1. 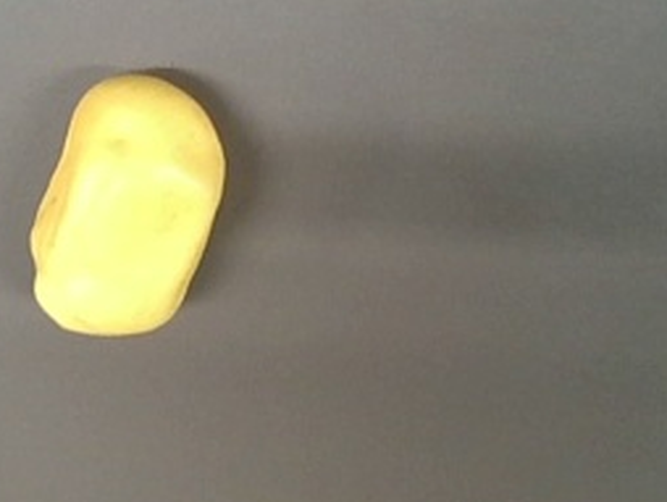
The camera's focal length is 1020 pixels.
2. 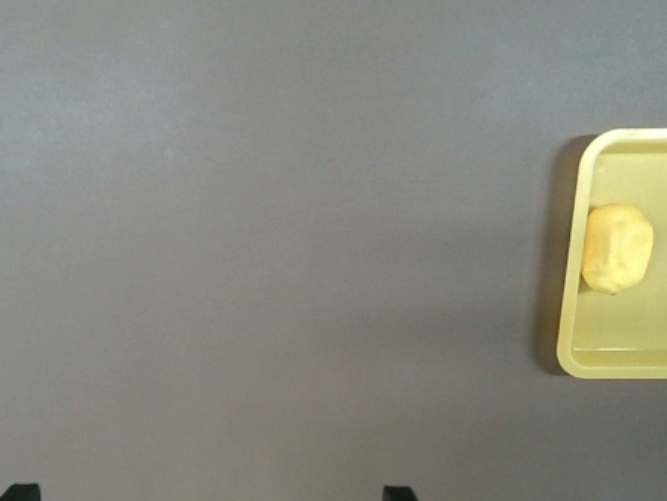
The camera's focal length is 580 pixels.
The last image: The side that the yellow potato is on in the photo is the right.
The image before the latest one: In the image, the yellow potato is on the left.
